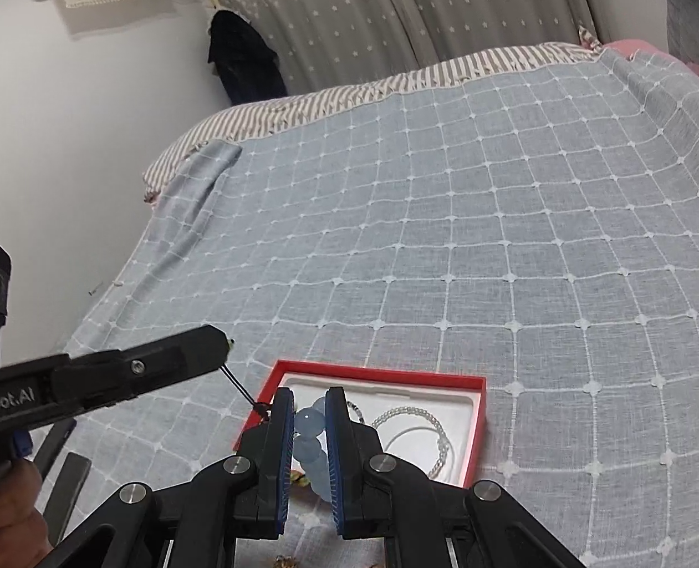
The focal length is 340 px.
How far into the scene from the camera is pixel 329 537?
0.699 feet

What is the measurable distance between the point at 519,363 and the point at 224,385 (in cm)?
32.7

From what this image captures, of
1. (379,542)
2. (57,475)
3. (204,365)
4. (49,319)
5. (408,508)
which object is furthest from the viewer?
(49,319)

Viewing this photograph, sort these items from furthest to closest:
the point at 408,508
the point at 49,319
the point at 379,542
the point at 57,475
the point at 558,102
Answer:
the point at 49,319 → the point at 558,102 → the point at 57,475 → the point at 379,542 → the point at 408,508

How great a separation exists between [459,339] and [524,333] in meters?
0.068

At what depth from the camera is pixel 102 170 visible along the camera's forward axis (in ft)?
4.541

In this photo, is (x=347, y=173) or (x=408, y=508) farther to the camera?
(x=347, y=173)

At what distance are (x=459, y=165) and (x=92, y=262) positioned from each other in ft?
5.522

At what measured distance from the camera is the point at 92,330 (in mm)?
610

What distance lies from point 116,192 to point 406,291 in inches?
69.52

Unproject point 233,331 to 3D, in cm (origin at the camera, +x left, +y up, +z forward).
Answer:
(16.2, -6.6, 45.4)

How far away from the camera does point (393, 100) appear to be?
2.379 ft

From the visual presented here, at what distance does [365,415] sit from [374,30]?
2.375m

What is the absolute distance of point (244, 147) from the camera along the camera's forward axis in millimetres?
893

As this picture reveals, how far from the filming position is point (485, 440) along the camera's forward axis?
23.9cm

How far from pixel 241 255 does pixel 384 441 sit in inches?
19.29

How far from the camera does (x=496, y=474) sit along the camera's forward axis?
0.213 metres

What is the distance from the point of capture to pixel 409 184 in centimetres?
59.7

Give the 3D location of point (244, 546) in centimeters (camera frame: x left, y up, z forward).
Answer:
(8.5, -22.4, 21.8)

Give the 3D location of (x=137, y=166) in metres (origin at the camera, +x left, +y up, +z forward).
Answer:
(1.176, 0.698, 1.582)

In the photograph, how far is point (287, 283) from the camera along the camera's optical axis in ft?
1.633

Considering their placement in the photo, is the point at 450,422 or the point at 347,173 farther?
the point at 347,173

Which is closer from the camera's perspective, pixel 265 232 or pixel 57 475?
pixel 57 475
